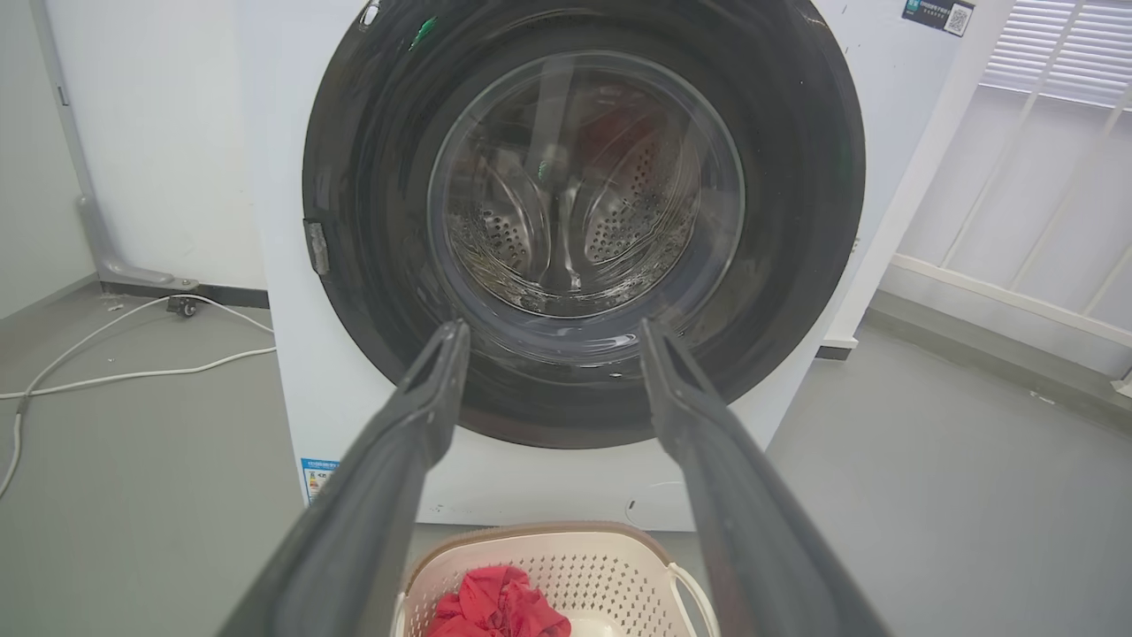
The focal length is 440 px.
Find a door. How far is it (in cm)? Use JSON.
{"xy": [796, 178], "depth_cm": 38.4}
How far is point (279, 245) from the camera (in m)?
0.409
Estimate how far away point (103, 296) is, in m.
1.019
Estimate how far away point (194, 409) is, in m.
0.782
